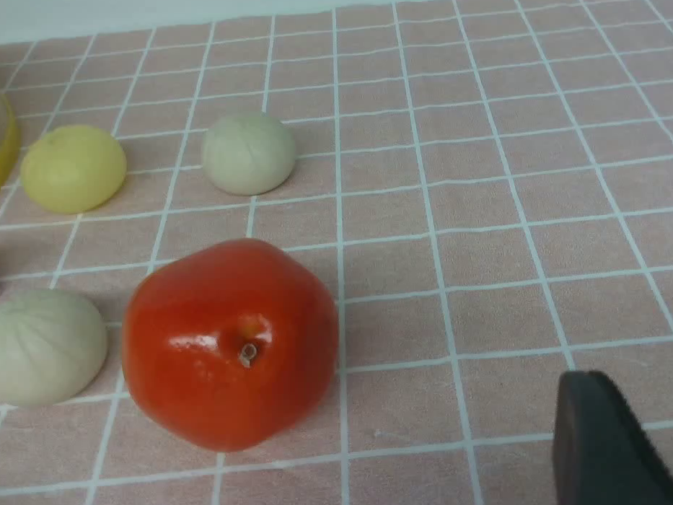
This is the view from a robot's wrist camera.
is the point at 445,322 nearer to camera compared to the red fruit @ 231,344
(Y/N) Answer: N
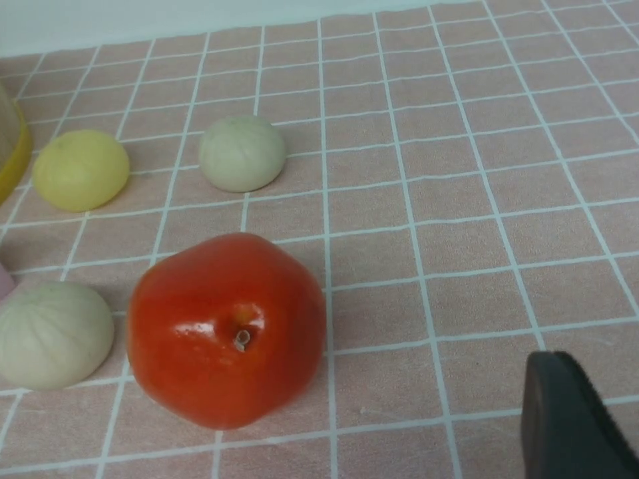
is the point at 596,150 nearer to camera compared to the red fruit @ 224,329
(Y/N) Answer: N
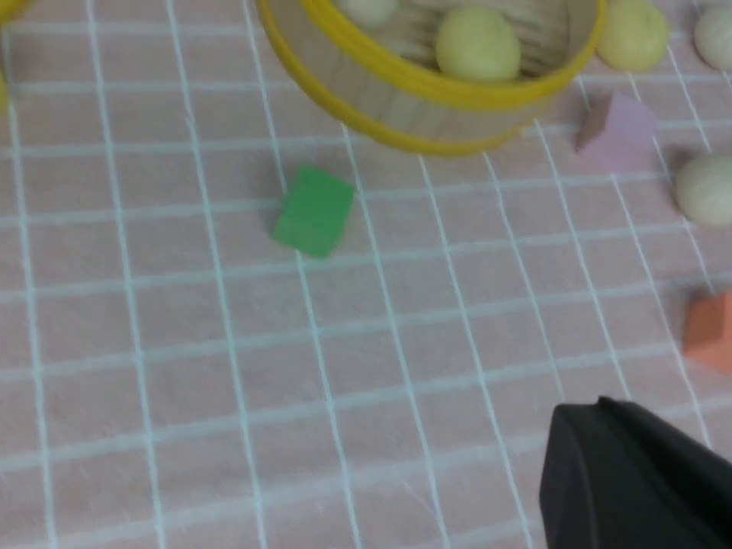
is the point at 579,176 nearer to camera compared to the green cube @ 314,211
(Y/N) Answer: N
